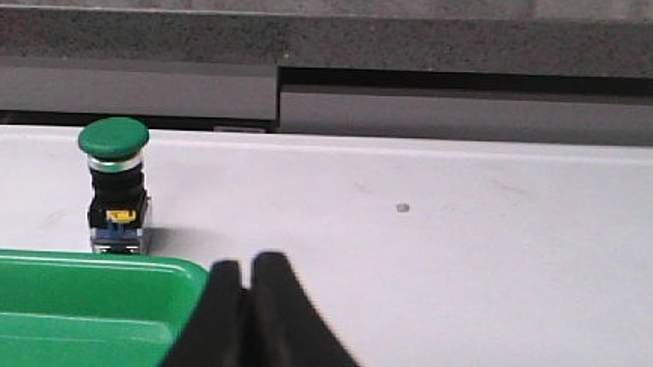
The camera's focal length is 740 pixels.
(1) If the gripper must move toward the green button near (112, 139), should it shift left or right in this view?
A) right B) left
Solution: B)
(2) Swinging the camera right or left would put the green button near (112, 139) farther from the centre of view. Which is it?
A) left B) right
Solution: B)
